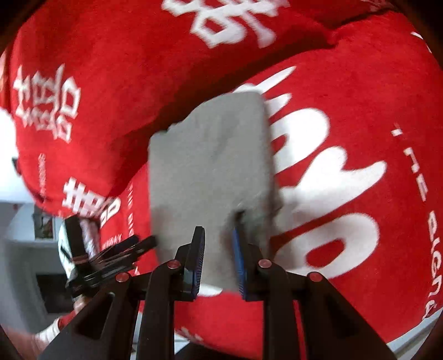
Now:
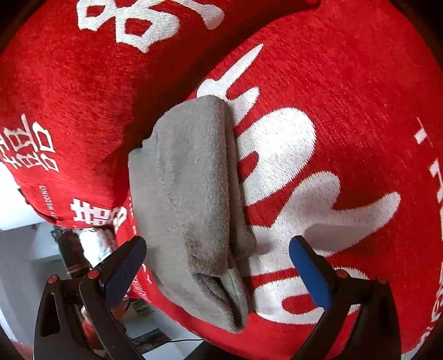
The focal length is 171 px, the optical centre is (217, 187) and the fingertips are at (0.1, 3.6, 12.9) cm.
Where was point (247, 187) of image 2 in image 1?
[277, 159]
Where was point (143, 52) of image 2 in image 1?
[209, 47]
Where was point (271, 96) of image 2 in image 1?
[300, 100]
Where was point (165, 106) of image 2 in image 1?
[204, 97]
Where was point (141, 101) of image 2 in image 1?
[188, 87]
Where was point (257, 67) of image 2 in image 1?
[290, 80]
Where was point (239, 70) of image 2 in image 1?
[274, 81]
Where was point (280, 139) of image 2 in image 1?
[304, 128]
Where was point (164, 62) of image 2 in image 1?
[221, 61]
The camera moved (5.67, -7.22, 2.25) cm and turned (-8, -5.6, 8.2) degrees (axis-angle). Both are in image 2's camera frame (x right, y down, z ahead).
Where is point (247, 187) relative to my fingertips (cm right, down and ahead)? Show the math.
Same point in image 1: (277, 159)
Lens distortion: small
Without the rotation = (277, 159) rotated by (8, 5.6, -8.2) degrees = (292, 122)
Shift in y = 122 - 187 = -65 px
Pixels from centre = 122 - 187 = -65 px
Depth = (focal length * move down - pixels from centre * move ahead) / shift = (171 * (-7.22) - (-65) * 2.25) / (-65) = (-1234.62 - (-146.25)) / (-65) = -1088.37 / (-65) = 16.7 cm
Right of the camera = (x - centre x) * depth / focal length = (247 - 217) * 16.7 / 171 = 2.9 cm
Down from the camera = (y - centre y) * depth / focal length = (187 - 187) * 16.7 / 171 = 0.0 cm
From the fingertips = (right, down, depth) - fingertips = (2.9, 0.0, 16.7) - (0.1, 3.6, 12.9) = (2.8, -3.6, 3.8) cm
Between the fingers? no
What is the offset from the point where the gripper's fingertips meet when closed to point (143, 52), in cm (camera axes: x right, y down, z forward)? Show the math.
Same point in image 1: (209, 47)
Lens distortion: too large to triangulate
Estimated depth ≈ 12.9 cm
Right of the camera ≈ -8.1 cm
Down from the camera ≈ -14.8 cm
From the fingertips = (right, down, depth) - fingertips = (-8.1, -14.8, 12.9) - (0.1, 3.6, 12.9) = (-8.2, -18.4, 0.0) cm
Between the fingers? no
